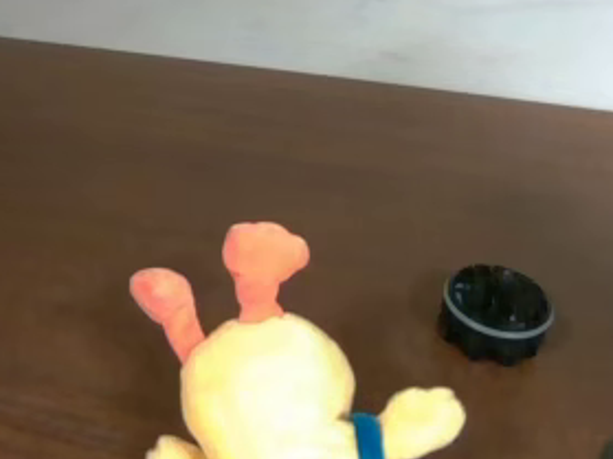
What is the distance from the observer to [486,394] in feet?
1.103

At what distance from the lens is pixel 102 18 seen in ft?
2.087

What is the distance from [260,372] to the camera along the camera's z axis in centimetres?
25.4

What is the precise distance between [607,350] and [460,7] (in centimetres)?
32.2

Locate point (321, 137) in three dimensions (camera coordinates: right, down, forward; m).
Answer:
(0.010, -0.069, 0.533)

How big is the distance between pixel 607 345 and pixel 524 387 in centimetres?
5.9

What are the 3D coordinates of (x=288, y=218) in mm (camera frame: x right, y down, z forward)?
(-12, -7, 442)

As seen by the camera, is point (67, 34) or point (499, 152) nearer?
point (499, 152)

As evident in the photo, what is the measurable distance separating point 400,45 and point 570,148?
0.162 m

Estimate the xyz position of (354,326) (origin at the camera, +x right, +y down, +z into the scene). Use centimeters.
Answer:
(2.4, 4.9, 36.8)

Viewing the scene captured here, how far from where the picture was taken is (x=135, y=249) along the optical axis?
406 mm

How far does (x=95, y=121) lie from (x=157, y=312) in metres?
0.281

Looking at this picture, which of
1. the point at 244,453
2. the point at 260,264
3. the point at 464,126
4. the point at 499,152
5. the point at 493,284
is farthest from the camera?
the point at 464,126

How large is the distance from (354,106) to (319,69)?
0.070m

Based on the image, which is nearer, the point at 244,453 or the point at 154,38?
the point at 244,453

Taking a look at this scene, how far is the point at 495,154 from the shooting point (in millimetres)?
527

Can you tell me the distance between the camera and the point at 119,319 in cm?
35.9

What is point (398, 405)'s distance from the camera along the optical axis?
26.1 cm

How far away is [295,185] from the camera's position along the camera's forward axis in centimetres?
47.5

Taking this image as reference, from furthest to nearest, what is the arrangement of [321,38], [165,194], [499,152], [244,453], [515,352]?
[321,38] → [499,152] → [165,194] → [515,352] → [244,453]

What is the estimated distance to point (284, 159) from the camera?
504 millimetres

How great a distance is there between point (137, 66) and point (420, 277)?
34.8cm

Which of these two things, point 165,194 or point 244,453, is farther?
point 165,194
